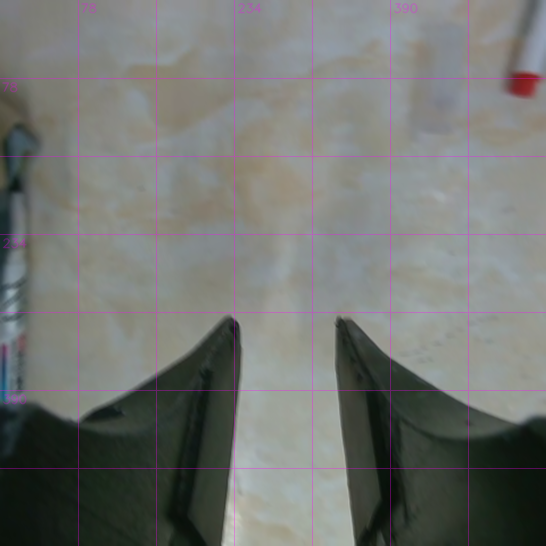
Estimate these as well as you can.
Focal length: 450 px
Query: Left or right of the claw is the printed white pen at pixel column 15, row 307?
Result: left
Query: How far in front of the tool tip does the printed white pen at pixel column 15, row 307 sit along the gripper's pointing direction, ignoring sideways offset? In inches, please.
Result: 1.2 in
